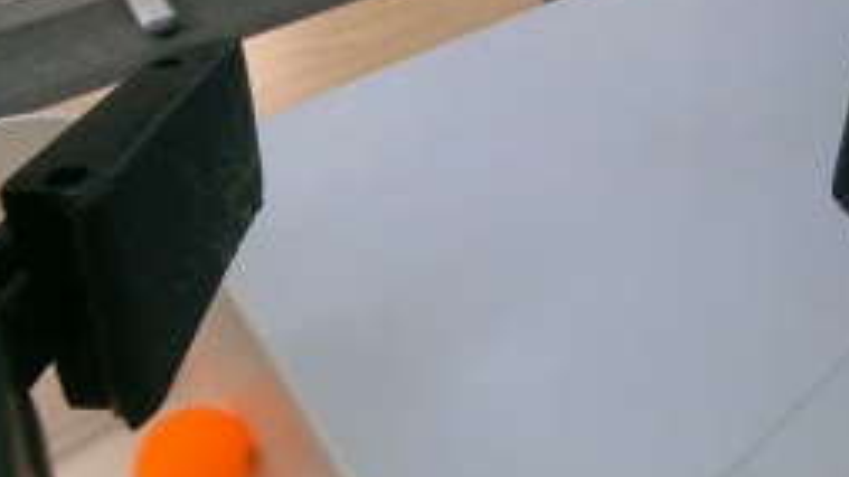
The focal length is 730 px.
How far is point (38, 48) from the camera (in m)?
1.483
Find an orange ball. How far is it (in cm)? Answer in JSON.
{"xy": [192, 465], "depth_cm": 27.1}
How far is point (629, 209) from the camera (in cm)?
40.1
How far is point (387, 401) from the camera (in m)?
0.313
